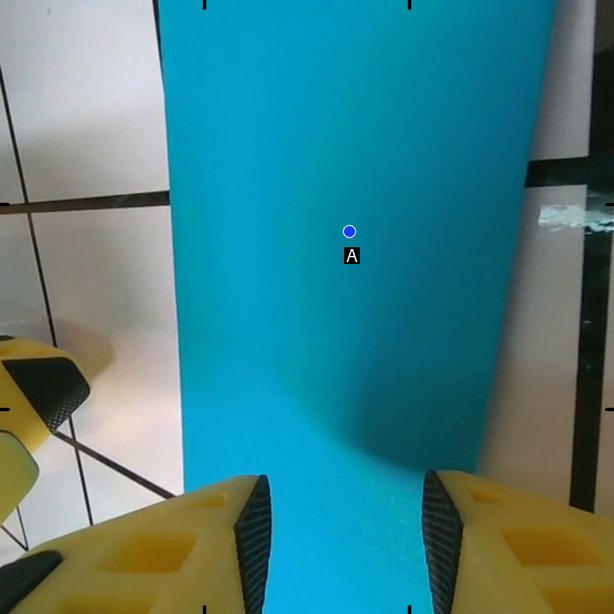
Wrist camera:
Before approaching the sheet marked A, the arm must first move 0.001 m right and 0.042 m up.
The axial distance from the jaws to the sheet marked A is 0.030 m.
